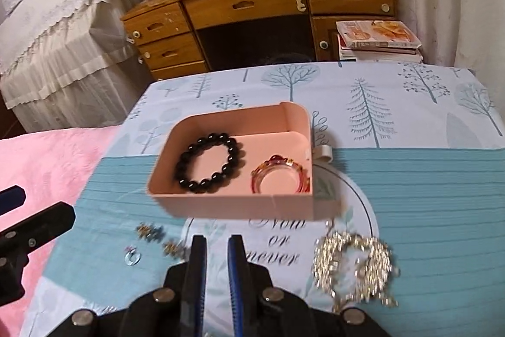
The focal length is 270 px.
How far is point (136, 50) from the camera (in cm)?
129.4
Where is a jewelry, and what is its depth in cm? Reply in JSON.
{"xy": [218, 177], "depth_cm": 31.0}
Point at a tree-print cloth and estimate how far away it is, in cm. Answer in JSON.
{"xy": [399, 105], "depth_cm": 29.6}
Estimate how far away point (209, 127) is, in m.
0.35
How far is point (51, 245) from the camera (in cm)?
54.2
